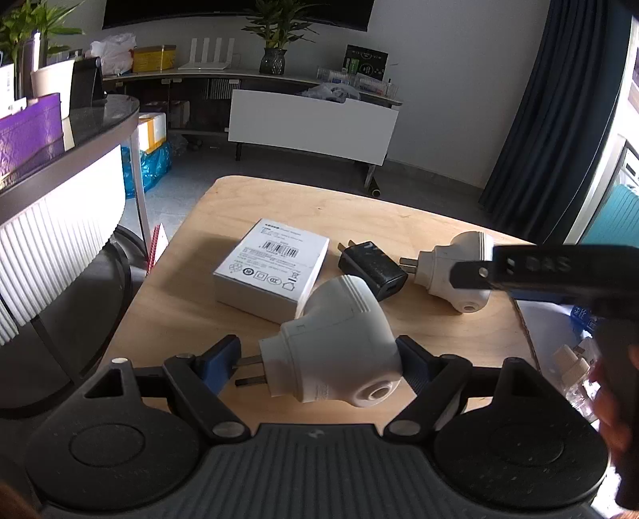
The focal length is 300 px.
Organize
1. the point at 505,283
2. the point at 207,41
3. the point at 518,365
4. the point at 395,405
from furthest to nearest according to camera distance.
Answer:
the point at 207,41
the point at 395,405
the point at 505,283
the point at 518,365

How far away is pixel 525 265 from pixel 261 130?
1.015 metres

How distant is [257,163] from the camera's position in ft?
4.121

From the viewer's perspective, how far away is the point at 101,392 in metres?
0.069

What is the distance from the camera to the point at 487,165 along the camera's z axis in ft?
4.546

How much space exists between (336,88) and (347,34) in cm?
42.4

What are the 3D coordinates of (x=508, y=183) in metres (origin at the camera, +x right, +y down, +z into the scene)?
(0.927, -0.445, 1.197)

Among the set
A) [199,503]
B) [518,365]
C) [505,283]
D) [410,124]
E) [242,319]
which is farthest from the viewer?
[410,124]

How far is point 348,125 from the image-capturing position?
36.90 inches

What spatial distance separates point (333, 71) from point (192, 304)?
116.6 cm

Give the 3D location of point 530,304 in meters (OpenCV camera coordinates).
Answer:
(0.219, 0.031, 0.253)

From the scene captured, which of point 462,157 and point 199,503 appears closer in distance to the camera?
point 199,503

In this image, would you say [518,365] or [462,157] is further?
[462,157]

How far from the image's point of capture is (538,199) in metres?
1.019

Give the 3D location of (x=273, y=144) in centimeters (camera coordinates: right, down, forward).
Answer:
(-16.0, -46.4, 98.8)

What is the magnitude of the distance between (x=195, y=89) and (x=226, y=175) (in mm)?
456

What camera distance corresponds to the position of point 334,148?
3.288 feet

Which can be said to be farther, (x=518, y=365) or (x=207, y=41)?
(x=207, y=41)

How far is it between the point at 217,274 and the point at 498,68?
1.634 metres

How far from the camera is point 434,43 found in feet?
3.288

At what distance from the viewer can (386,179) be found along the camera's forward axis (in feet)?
4.577

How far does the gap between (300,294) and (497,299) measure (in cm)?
19.9

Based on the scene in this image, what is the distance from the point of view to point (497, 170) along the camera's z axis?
1292 mm
